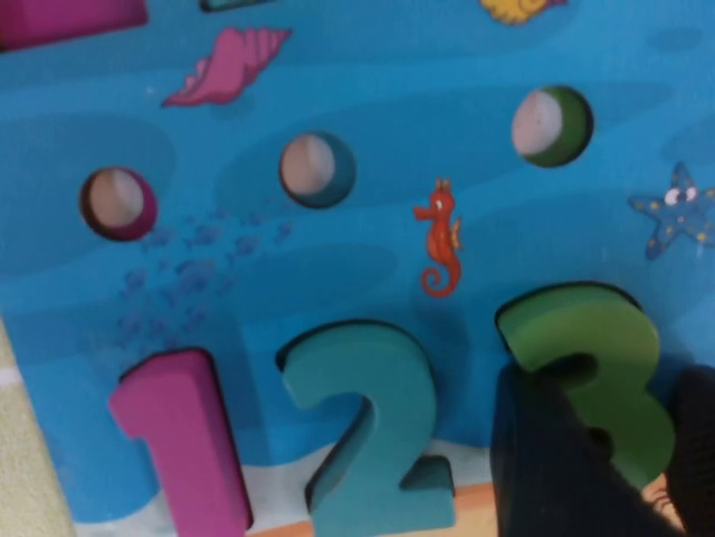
The point at x=635, y=355 sits 11.1 cm from the camera.
Seen from the camera, the point at x=371, y=150 lies at a depth of 11.1 cm.
From where the picture was taken, the point at x=78, y=444 is about 12.6 cm away.
A string stretched from the point at x=635, y=355 to the point at x=78, y=444 would measure 9.9 cm.
The camera sees the point at x=533, y=195 at a depth of 11.2 cm.
The point at x=508, y=150 sits 11.0 cm from the camera.
